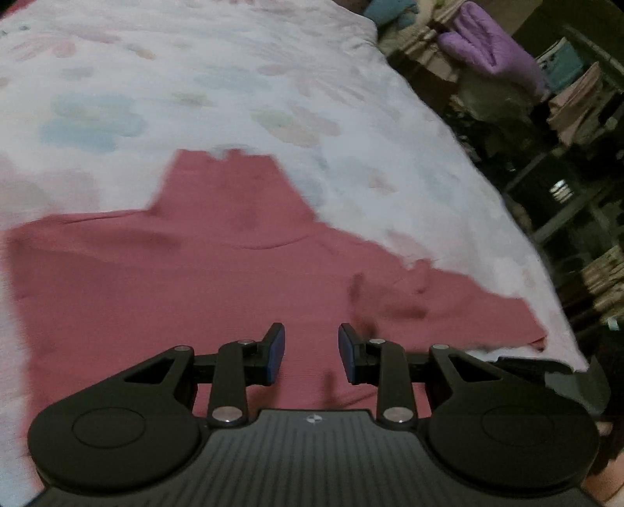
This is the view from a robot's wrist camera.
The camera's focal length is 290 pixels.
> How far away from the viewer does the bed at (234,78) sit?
43.4 cm
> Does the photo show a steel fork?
no
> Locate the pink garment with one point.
(163,273)
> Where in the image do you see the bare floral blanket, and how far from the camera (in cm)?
bare floral blanket not found
